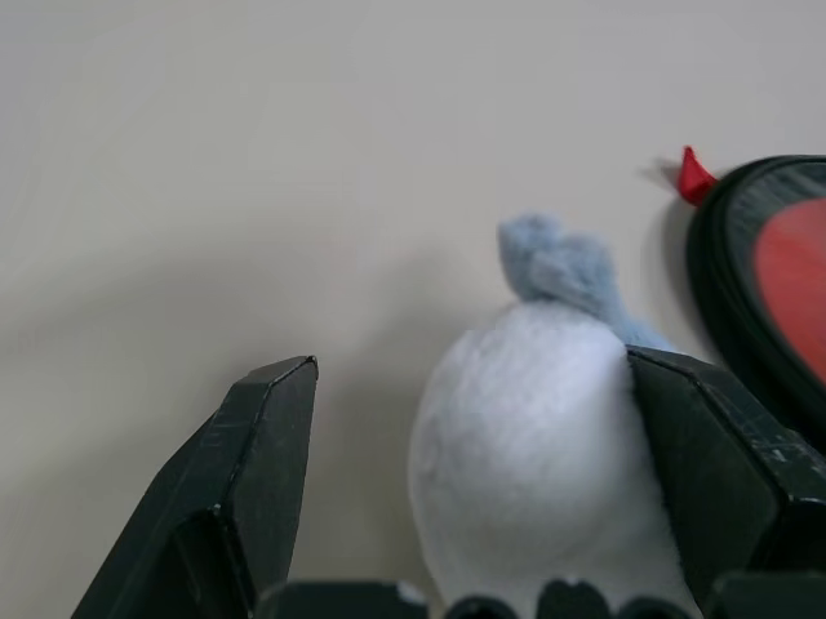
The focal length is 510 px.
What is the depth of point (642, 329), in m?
0.111
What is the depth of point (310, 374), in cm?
10.1
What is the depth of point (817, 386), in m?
0.154
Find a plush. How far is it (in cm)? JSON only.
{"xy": [534, 489], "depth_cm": 8.1}
